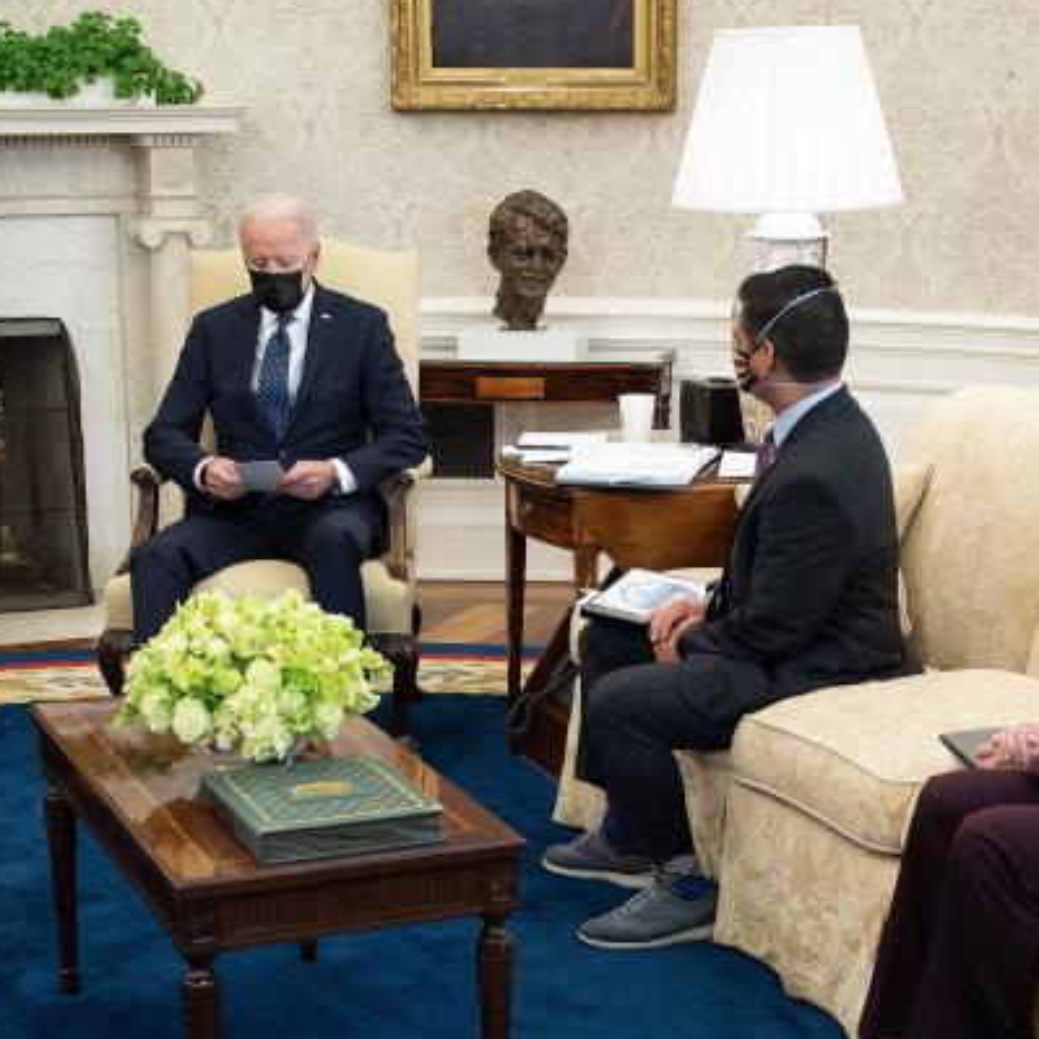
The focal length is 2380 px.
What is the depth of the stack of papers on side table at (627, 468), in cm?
529.3
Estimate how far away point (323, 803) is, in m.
3.40
